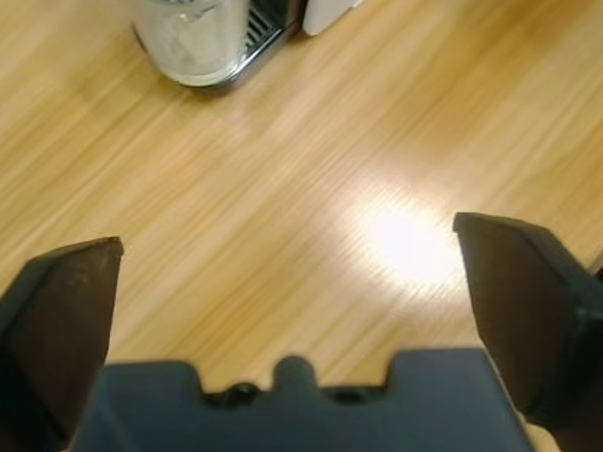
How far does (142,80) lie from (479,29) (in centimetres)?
25.6

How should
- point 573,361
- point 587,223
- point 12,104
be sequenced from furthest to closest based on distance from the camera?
point 587,223, point 12,104, point 573,361

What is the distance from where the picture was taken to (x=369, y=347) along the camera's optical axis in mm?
300

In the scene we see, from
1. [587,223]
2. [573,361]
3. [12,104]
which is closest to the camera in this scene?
[573,361]

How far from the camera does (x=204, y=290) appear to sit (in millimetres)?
289

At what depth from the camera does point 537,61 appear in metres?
0.35

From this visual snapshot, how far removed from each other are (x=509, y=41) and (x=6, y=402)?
15.51 inches

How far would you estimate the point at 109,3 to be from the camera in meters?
0.31

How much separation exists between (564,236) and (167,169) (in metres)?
0.30

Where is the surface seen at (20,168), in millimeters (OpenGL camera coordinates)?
(-188, 39, -284)

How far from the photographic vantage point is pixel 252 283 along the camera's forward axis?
0.968 feet

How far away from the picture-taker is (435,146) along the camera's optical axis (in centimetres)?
33.2

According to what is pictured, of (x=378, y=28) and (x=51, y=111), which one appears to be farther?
(x=378, y=28)

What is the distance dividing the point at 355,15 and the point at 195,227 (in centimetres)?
19.7

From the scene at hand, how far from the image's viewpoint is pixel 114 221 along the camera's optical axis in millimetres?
288

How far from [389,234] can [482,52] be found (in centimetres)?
16.0

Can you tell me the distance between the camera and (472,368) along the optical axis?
55 mm

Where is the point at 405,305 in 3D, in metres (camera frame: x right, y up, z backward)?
(0.075, -0.057, -0.308)

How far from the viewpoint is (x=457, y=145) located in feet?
1.10

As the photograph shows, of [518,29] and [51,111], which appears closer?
[51,111]

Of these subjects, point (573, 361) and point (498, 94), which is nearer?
point (573, 361)

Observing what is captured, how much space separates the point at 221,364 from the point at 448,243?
0.609 feet

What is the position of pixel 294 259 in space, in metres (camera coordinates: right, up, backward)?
(-0.005, -0.024, -0.302)
